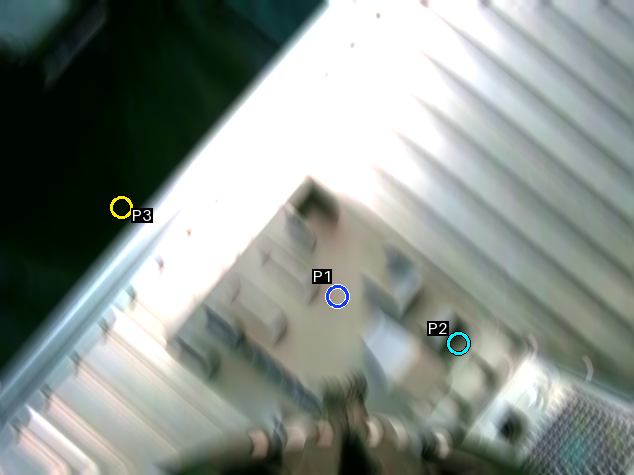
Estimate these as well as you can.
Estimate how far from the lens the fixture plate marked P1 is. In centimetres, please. Roughly 35.9 cm
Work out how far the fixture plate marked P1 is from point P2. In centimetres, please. Roughly 11.2 cm
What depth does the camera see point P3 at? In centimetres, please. Roughly 116.3 cm
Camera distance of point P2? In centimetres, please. Roughly 33.8 cm
